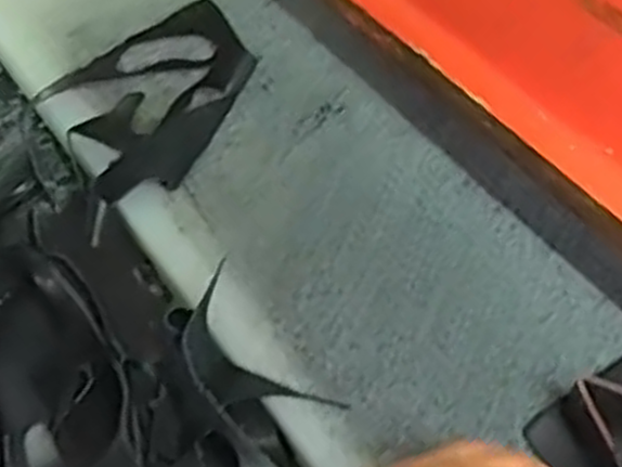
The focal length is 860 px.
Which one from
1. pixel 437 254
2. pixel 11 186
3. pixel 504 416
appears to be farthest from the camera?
pixel 11 186

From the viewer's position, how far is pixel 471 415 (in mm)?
488

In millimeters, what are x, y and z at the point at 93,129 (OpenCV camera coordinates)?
(-152, -72, 605)

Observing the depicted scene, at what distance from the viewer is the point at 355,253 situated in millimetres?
555

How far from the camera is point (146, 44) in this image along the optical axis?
66.4 cm

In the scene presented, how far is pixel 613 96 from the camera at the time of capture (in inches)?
18.63

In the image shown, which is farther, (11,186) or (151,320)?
(11,186)

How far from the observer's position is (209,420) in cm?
48.7

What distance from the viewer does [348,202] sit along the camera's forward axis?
57.7 cm

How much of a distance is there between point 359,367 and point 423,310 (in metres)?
0.06

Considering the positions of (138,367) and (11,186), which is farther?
(11,186)

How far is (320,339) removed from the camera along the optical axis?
1.701 ft

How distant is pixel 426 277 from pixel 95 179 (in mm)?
231

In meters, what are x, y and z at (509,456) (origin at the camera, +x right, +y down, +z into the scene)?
(0.093, 0.104, 0.402)

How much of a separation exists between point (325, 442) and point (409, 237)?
0.15 m

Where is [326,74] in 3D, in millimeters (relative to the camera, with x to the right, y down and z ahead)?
(11, -117, 646)

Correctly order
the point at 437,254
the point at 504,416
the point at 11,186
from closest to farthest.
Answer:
the point at 504,416 < the point at 437,254 < the point at 11,186

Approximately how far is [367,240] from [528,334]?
11.6 cm

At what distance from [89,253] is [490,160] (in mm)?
270

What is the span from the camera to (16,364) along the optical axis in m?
0.57

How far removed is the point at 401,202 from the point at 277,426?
17.5 cm

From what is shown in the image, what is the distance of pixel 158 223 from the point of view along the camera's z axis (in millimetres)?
569

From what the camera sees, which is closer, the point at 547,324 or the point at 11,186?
the point at 547,324
